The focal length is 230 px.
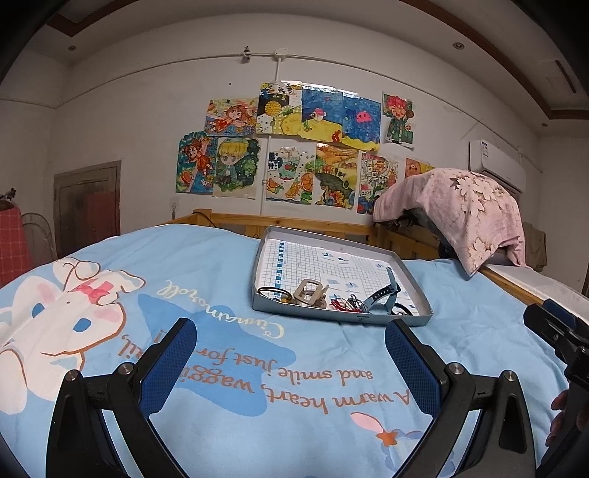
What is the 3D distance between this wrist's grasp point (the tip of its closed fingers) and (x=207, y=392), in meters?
0.12

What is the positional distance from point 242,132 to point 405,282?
1155mm

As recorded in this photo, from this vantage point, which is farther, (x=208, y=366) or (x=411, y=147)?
(x=411, y=147)

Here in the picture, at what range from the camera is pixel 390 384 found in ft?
0.74

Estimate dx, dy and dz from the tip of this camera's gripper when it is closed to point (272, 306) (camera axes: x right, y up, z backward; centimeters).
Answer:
(-2.8, -4.3, -21.7)

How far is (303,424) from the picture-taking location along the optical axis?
0.16m

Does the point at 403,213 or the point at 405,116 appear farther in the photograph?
the point at 405,116

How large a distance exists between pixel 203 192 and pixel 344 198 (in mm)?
834

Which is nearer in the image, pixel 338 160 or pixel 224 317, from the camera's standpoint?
pixel 224 317

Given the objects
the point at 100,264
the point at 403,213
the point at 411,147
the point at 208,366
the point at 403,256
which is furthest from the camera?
the point at 411,147

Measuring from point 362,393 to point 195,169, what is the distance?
53.16 inches

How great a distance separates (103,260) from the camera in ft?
1.03

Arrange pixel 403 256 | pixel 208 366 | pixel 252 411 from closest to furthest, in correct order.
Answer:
pixel 252 411
pixel 208 366
pixel 403 256

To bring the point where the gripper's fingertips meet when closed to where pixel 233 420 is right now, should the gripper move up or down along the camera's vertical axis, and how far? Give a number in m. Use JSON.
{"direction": "down", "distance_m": 0.102}

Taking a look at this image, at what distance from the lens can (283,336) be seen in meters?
0.31

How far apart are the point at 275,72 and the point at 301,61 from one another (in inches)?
7.31

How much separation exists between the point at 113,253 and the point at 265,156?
104.0cm

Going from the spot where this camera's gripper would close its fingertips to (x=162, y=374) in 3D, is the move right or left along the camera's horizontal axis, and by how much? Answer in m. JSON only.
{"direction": "left", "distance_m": 0.048}

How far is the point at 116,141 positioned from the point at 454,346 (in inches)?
75.76

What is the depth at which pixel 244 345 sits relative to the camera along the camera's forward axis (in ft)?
0.86

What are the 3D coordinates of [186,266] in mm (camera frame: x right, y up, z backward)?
(-183, -17, -371)

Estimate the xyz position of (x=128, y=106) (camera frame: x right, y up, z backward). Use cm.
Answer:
(-112.9, 104.2, -100.5)

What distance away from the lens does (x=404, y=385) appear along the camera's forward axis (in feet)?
0.73

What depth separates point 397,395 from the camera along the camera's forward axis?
205mm

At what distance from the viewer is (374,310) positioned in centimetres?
38.1

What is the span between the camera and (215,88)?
1.05 metres

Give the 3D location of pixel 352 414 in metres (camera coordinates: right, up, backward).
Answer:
(0.061, -0.158, -0.181)
